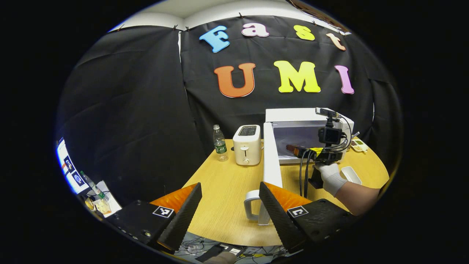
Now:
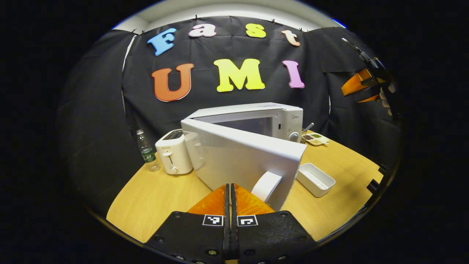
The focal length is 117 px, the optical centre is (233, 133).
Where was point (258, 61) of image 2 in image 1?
[313, 65]
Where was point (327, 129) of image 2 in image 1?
[369, 136]
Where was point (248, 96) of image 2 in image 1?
[305, 98]
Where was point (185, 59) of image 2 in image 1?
[245, 59]
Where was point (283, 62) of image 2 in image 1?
[335, 67]
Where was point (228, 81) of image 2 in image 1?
[288, 82]
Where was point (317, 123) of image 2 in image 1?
[361, 129]
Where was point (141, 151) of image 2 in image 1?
[215, 143]
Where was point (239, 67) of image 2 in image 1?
[297, 70]
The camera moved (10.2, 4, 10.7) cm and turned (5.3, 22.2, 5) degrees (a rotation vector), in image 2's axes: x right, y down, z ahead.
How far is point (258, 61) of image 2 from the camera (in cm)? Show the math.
Match in image 1: (313, 65)
Lens distortion: too large to triangulate
Depth by eye ≈ 72.4 cm
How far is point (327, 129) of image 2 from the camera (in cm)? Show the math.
Match in image 1: (369, 136)
Lens distortion: too large to triangulate
Depth by eye ≈ 78.3 cm
